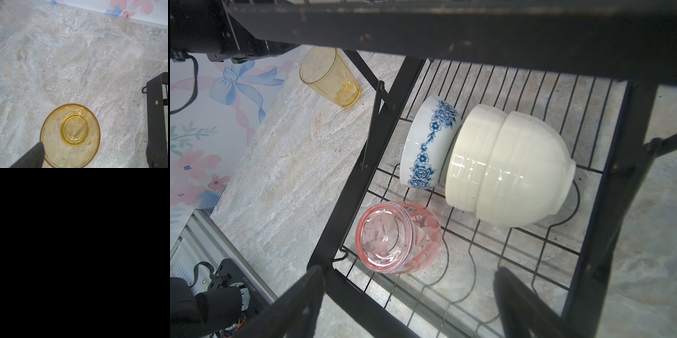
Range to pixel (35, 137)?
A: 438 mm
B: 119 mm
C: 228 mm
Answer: C
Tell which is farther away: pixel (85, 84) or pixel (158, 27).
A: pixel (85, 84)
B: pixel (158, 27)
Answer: B
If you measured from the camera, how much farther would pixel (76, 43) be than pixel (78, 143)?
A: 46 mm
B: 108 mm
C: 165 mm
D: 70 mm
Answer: D
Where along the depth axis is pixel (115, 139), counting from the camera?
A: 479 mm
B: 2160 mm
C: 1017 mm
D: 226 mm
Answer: D
